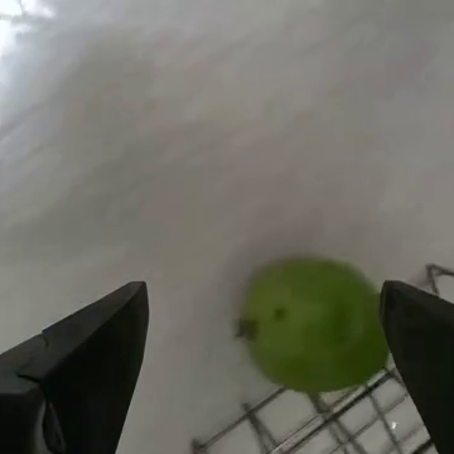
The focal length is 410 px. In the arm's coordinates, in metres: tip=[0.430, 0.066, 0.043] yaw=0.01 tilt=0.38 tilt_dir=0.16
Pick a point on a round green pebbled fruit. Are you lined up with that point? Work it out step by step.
Round green pebbled fruit: pixel (308, 327)
Going straight down, the gripper lands at: (211, 251)
Offset right in the picture ≈ 0.011 m
Offset up in the picture ≈ -0.008 m
Picture right, in the arm's axes = (cos(yaw), sin(yaw)) = (cos(0.01), sin(0.01)) = (1.000, 0.010)
Picture up, in the arm's axes = (-sin(yaw), cos(yaw)) = (-0.010, 1.000)
Move = offset right × picture right + offset up × picture up = 0.011 × (1.000, 0.010) + (-0.008) × (-0.010, 1.000) = (0.011, -0.008) m
Target = tip + move = (0.430, 0.066) + (0.011, -0.008) = (0.441, 0.058) m
Length of the move = √(0.011² + (-0.008)²) = 0.014 m
Lined up (within 0.02 m)? 0.014 < 0.02, so yes
